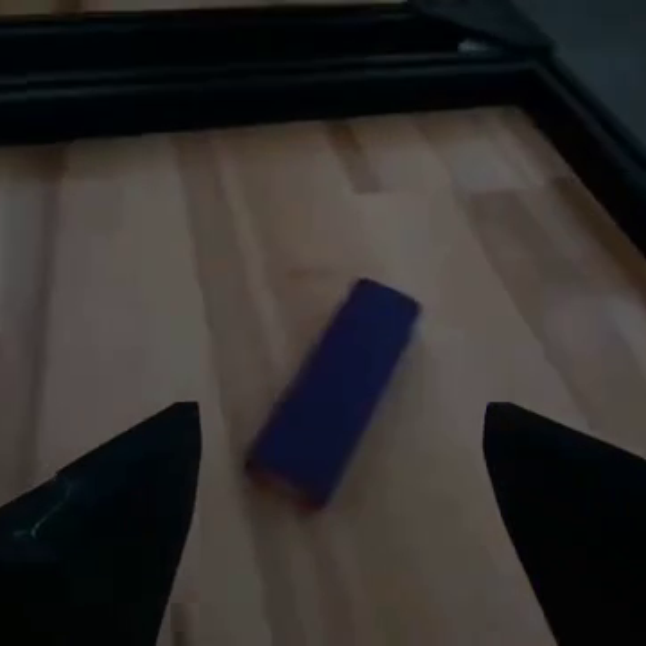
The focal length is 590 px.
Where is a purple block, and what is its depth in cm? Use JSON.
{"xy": [338, 390], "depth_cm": 17.1}
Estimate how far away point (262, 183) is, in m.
0.249
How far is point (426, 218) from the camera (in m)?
0.242
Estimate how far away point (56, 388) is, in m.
0.181
